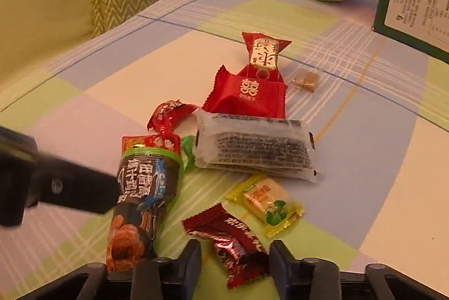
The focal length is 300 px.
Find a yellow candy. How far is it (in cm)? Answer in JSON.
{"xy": [266, 204], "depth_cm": 18.1}
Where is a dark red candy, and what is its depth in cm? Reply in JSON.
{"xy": [235, 246], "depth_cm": 16.0}
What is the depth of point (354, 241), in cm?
17.6
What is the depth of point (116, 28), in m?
0.388
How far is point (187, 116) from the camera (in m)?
0.248
